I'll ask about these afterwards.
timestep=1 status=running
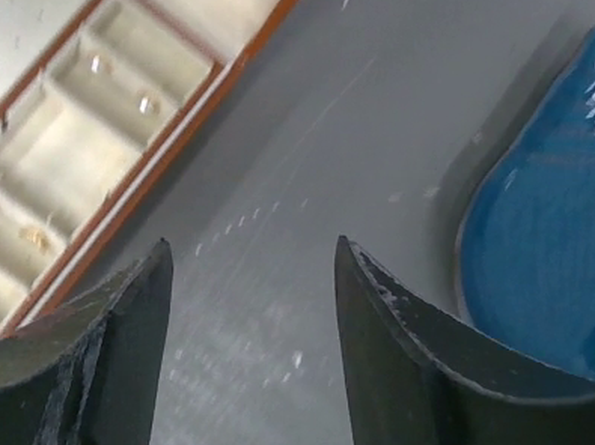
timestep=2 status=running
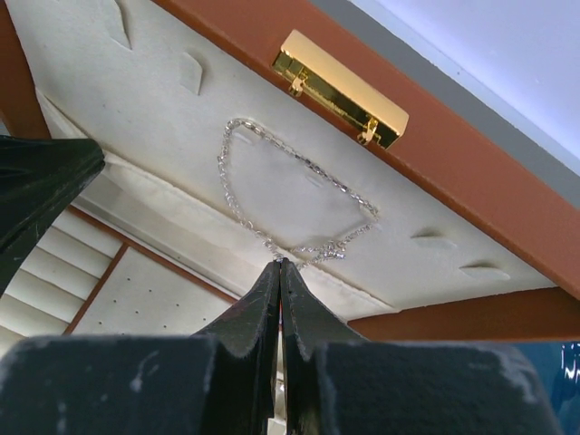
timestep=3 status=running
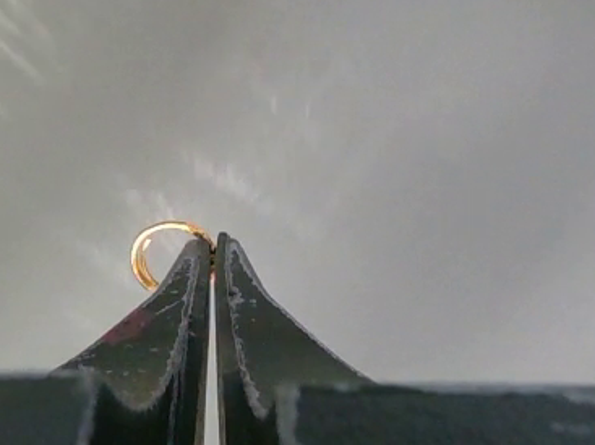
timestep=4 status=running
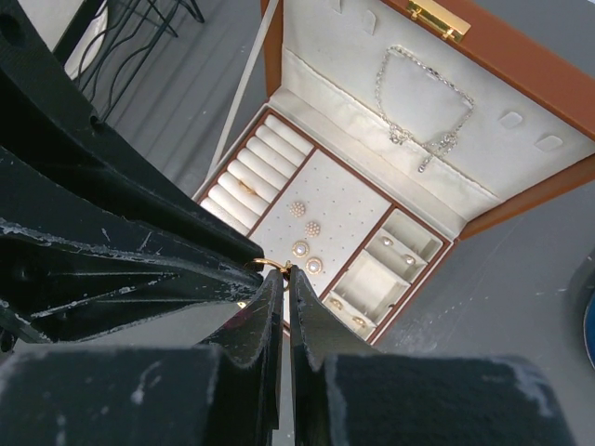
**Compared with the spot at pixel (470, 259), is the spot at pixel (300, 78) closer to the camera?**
yep

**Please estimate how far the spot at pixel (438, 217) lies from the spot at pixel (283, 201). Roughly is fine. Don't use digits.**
one hundred forty-four millimetres

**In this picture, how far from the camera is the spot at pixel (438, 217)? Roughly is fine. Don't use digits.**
three hundred thirty-one millimetres

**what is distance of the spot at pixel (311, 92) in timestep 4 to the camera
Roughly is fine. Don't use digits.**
three hundred twenty-nine millimetres

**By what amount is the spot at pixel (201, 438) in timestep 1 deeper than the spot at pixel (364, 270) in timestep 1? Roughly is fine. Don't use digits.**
two hundred three millimetres

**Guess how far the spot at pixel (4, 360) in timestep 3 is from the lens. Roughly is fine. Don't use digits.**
two hundred fifty-two millimetres

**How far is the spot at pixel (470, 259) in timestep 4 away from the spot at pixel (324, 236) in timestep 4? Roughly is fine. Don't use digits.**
one hundred sixty-four millimetres

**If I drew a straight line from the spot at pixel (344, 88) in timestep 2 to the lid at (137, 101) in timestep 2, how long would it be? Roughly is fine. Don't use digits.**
ninety-eight millimetres

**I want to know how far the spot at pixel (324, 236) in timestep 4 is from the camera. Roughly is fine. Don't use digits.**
three hundred forty-three millimetres

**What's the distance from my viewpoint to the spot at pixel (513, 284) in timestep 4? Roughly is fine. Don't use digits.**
three hundred seventy-eight millimetres

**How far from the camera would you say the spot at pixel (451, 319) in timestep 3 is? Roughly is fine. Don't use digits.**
two hundred eighty-three millimetres

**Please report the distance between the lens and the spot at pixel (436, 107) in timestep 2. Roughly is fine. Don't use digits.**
ninety millimetres

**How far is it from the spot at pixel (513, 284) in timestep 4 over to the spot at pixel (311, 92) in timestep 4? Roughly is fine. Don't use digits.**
two hundred eighty-four millimetres

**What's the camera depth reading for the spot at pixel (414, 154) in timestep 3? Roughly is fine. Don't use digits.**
two hundred fifty millimetres

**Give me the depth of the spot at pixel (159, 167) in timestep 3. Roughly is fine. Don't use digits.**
two hundred thirty-four millimetres

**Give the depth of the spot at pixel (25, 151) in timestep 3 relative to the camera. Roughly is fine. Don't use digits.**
two hundred twenty-two millimetres

